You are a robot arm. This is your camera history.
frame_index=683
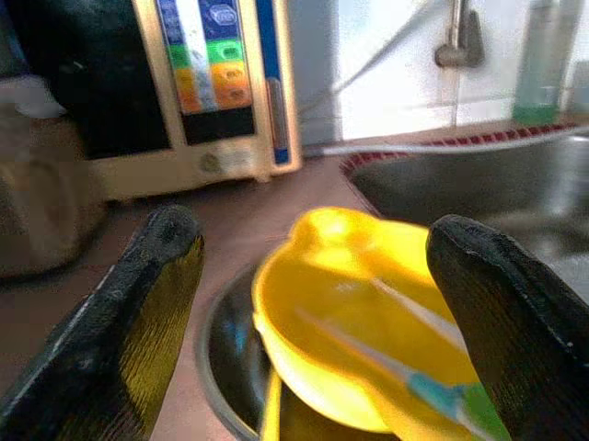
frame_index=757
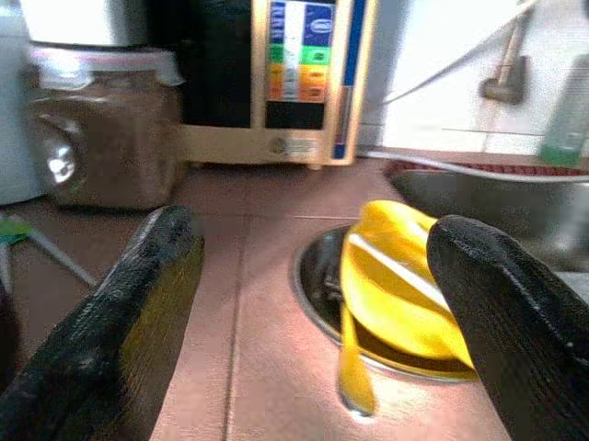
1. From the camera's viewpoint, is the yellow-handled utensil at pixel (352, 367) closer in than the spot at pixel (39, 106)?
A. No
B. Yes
B
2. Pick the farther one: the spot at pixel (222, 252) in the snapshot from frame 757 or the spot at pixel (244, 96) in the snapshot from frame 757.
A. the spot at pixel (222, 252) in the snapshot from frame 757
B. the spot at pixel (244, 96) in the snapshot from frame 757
B
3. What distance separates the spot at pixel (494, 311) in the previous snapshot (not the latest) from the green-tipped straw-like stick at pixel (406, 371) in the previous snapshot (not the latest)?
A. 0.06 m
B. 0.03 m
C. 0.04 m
A
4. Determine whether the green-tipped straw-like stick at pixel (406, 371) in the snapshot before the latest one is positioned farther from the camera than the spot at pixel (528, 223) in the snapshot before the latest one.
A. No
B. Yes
A
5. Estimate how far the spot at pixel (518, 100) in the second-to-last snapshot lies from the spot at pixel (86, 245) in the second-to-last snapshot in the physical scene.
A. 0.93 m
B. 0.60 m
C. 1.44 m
B
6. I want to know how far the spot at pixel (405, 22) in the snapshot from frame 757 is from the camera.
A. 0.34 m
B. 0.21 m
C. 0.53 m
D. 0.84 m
C
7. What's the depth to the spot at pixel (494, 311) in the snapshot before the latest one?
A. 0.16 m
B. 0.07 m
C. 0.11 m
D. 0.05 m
B
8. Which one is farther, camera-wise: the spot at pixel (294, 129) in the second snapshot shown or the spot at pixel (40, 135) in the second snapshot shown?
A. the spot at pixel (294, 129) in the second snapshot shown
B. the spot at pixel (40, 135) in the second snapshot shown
A
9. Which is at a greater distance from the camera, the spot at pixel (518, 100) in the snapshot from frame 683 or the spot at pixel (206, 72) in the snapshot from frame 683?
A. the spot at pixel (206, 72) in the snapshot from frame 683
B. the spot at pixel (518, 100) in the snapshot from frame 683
B
